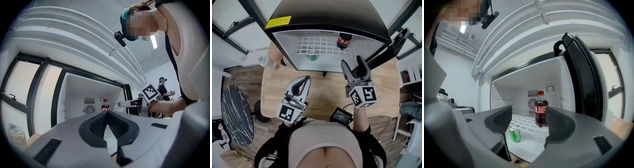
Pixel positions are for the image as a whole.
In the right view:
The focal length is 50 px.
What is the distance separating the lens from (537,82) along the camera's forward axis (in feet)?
0.923

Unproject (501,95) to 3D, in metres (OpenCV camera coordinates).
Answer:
(-0.191, 0.085, 0.311)

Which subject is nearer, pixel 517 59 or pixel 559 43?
pixel 559 43

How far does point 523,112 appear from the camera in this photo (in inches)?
13.77

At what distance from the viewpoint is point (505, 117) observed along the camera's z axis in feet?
0.211

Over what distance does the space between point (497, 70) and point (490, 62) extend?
0.326 meters

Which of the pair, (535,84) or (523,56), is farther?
(523,56)

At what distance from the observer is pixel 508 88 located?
369 mm

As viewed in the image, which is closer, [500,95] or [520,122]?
[520,122]

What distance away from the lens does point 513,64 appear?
40.46 inches

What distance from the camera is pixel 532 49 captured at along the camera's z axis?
68.4 cm

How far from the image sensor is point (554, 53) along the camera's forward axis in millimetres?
117

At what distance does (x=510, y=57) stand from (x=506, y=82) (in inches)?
34.17

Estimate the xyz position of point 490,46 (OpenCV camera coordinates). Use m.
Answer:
(-0.829, -0.770, 0.741)

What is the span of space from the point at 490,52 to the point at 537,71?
48.64 inches

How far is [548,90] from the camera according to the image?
0.301m

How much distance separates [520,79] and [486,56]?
1.324 meters

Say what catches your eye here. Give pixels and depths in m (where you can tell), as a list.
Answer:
- bottle (541, 109): 0.177 m
- green can (515, 134)
- door (584, 81)
